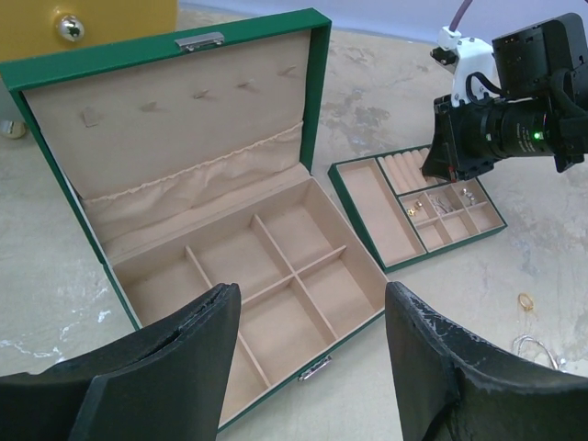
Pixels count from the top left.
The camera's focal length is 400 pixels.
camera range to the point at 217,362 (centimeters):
12
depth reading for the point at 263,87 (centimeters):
35
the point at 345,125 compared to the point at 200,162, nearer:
point at 200,162
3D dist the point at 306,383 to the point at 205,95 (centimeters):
29
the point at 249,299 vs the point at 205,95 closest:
point at 205,95
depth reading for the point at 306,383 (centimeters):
40
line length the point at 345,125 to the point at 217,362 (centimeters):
50
